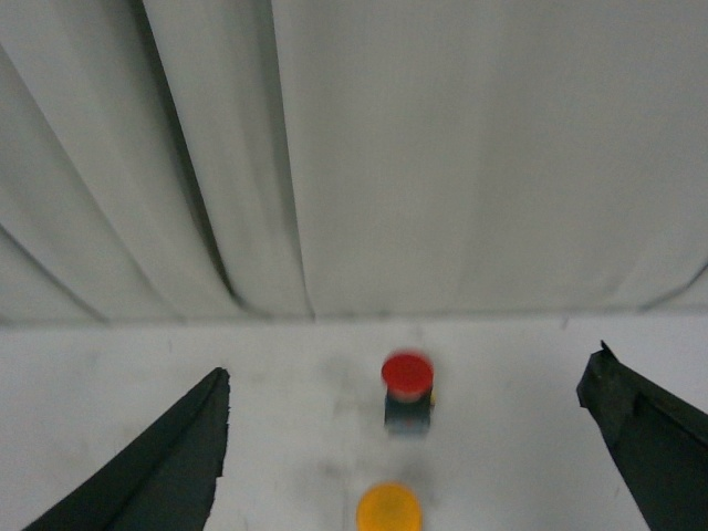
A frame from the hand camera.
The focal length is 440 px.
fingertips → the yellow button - 19.2 centimetres
